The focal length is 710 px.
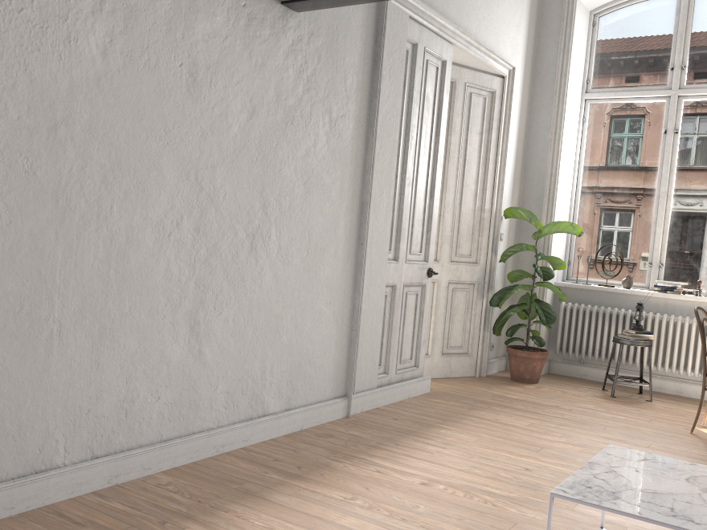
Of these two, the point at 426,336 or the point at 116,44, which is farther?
the point at 426,336

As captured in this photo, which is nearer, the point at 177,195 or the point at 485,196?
the point at 177,195

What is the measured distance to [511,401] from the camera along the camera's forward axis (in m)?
5.76

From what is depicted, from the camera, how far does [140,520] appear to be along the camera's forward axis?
284 cm

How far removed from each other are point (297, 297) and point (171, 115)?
140 centimetres

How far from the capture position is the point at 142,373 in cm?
332

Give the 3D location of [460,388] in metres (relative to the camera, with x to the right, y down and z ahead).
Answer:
(0.93, 1.07, 6.14)

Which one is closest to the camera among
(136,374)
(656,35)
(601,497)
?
(601,497)

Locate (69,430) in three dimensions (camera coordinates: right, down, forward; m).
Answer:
(-1.21, 0.71, 3.01)

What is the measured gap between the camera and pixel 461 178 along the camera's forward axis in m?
6.49

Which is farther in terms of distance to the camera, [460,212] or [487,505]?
[460,212]

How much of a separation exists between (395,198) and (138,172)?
7.84ft

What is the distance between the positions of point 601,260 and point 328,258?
391cm

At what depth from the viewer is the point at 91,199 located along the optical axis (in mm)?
3009

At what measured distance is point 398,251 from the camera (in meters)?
5.31

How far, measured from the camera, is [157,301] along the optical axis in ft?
11.0

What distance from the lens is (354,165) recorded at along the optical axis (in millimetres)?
4678

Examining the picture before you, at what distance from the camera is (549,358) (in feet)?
24.2

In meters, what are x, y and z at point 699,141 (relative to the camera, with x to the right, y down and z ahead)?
(3.30, -1.18, 6.88)

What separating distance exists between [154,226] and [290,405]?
5.06 feet

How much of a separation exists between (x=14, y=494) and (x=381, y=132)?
3196 mm

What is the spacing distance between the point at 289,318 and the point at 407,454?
3.45 feet

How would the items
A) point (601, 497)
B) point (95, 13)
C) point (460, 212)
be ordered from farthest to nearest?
point (460, 212) → point (95, 13) → point (601, 497)
